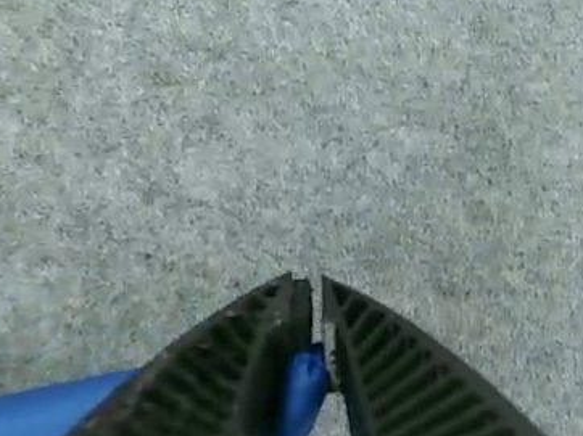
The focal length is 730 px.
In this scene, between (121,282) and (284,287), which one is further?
(121,282)

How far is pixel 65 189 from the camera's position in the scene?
20.4 centimetres

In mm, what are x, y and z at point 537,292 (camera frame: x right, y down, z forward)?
(83, 25, 242)

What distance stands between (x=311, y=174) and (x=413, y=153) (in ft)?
0.122

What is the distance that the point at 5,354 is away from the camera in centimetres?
19.1

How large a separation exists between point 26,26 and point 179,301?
0.088m

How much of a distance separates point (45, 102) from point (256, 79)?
0.061 meters

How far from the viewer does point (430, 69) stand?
0.248 meters

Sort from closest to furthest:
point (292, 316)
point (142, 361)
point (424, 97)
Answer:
point (292, 316), point (142, 361), point (424, 97)

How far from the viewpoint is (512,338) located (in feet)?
0.774

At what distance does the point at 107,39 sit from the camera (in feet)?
0.711

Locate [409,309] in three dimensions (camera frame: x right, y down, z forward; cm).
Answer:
(3.7, 2.9, 22.7)

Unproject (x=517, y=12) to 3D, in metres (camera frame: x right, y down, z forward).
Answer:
(0.085, -0.077, 0.266)

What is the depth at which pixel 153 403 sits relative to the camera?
0.333ft

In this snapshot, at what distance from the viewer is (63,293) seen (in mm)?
198

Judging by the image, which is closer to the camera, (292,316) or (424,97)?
(292,316)

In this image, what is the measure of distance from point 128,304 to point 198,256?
23mm

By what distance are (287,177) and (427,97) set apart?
6.0 cm

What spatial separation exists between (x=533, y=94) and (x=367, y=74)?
0.066m

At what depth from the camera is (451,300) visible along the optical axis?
0.761ft

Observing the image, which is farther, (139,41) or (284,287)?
(139,41)

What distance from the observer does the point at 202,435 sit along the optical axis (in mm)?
98

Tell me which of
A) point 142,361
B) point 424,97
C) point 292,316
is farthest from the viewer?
point 424,97
